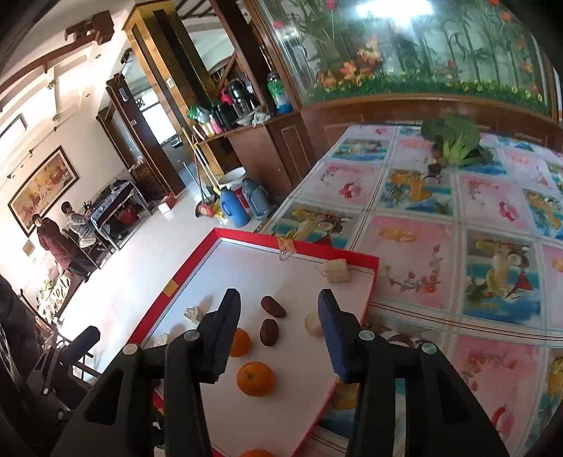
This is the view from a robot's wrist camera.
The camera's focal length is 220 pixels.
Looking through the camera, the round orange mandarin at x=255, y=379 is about 16 cm away.
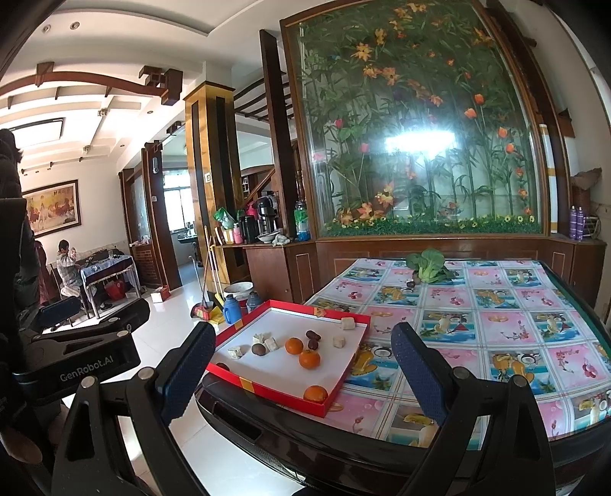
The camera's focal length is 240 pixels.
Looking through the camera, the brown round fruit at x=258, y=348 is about 40 cm away.
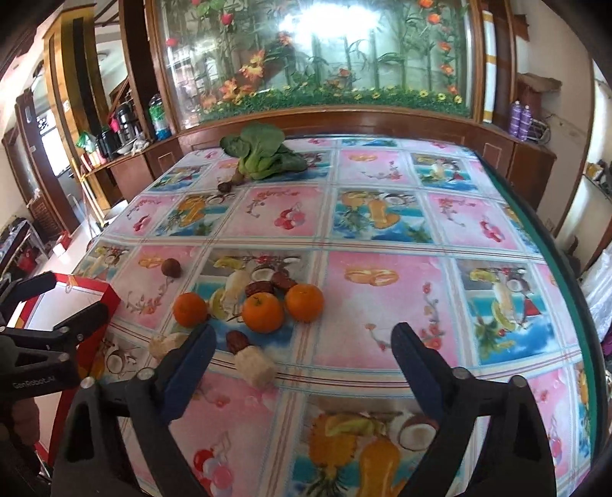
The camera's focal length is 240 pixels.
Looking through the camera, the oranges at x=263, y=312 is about 18 cm away.
